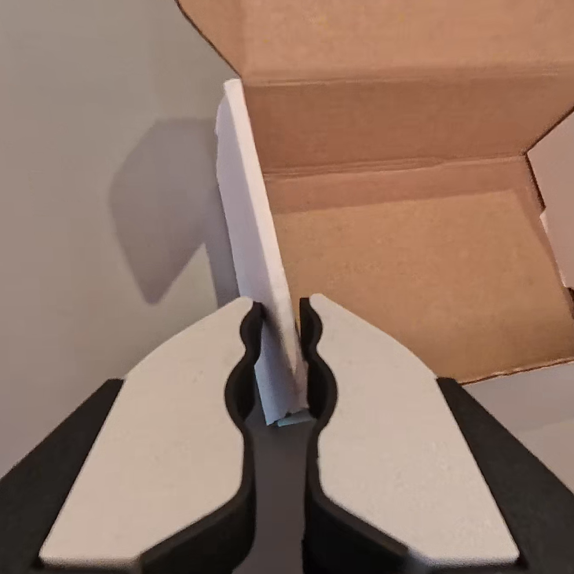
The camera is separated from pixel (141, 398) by 0.09 m.
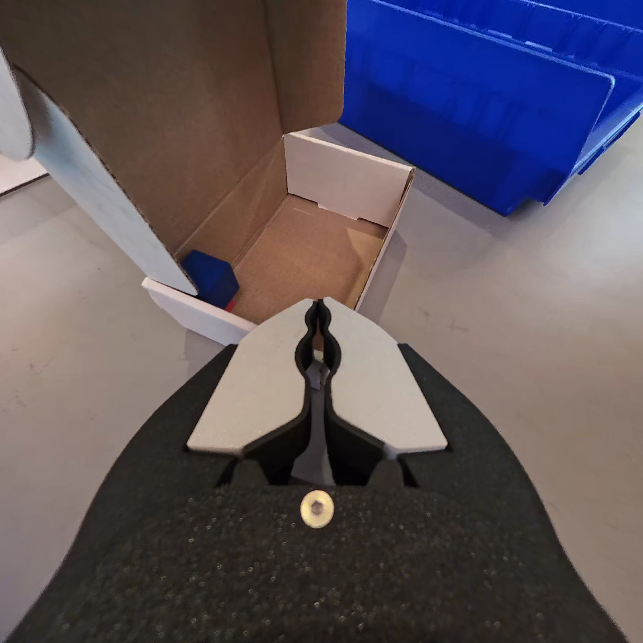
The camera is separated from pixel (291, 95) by 0.18 m.
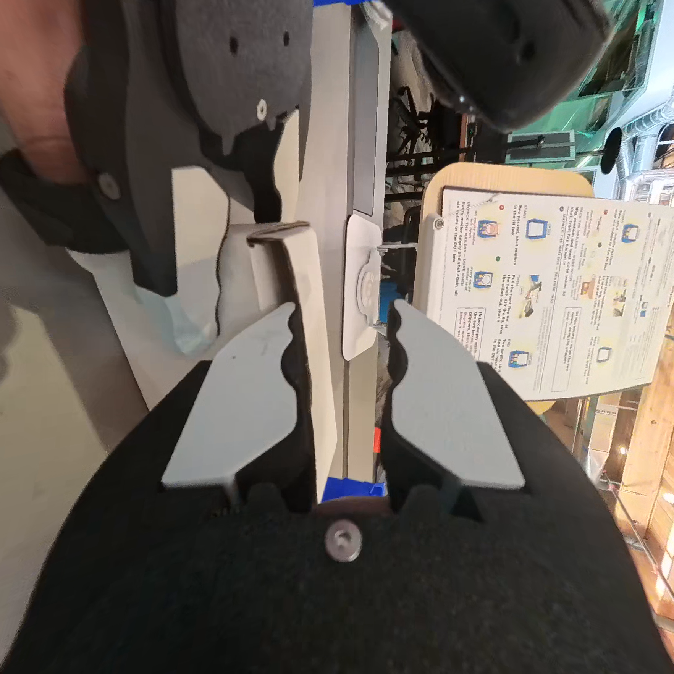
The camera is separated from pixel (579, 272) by 0.41 m.
